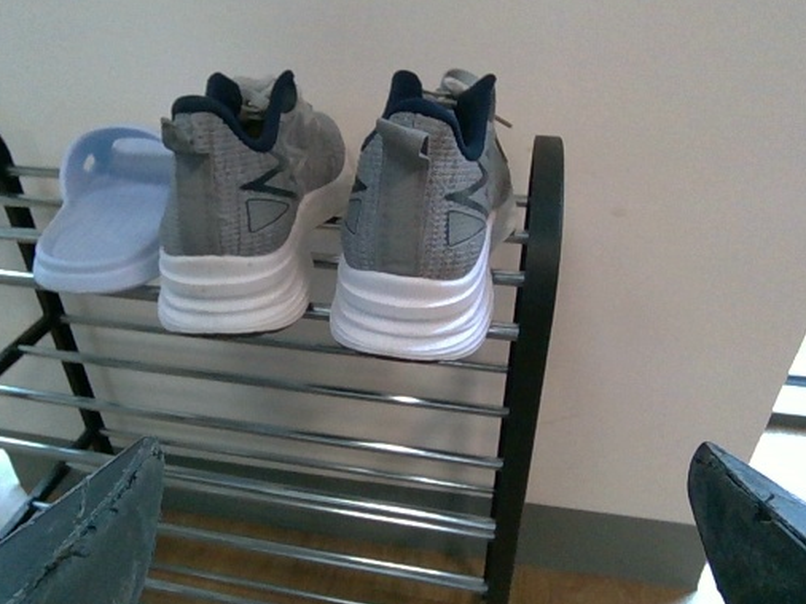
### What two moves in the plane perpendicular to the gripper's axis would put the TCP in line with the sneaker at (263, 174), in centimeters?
6.6 to the left / 3.1 down

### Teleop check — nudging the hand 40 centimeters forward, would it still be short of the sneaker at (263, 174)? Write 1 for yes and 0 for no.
0

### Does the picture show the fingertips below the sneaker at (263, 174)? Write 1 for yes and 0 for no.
1

